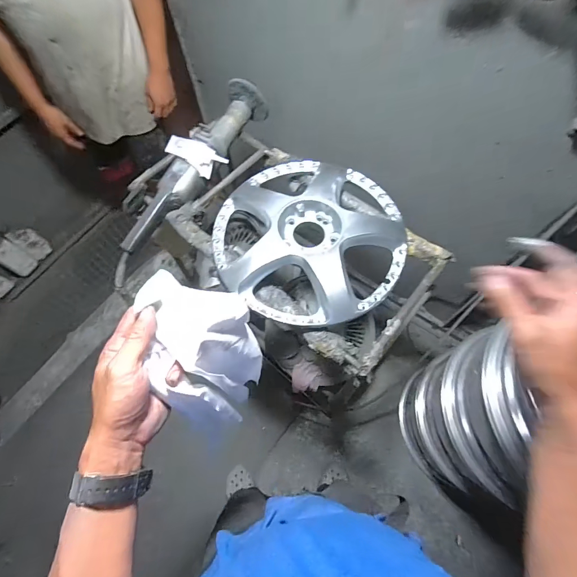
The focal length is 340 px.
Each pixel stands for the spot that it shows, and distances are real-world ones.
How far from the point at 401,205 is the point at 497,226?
249 millimetres

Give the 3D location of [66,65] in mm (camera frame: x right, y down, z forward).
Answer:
(-589, -592, 890)

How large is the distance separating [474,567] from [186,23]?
6.073 ft

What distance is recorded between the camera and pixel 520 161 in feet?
2.441

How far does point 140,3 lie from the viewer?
2.948 ft

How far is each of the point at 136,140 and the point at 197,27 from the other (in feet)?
1.284

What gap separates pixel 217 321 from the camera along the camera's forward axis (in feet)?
1.208

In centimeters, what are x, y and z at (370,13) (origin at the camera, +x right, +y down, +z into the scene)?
(17.1, -57.0, 69.7)

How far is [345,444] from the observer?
121.7 centimetres

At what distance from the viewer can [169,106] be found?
106.6 cm

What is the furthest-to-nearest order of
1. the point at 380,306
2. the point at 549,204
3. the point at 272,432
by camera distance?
1. the point at 272,432
2. the point at 380,306
3. the point at 549,204

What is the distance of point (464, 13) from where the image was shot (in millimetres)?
604

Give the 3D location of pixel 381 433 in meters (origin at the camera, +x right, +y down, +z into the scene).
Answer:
(0.337, 0.527, 1.218)

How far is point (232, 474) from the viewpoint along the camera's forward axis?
113.8 centimetres

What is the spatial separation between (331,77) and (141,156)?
0.702 metres

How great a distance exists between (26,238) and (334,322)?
145.8cm

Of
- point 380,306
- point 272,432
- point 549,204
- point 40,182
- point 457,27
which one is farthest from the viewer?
point 40,182

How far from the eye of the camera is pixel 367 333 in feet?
3.498

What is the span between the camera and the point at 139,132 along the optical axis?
109.7 centimetres

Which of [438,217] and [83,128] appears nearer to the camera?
[438,217]

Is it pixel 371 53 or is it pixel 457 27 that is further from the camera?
pixel 371 53

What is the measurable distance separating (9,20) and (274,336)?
3.574 ft

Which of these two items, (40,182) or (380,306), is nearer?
(380,306)
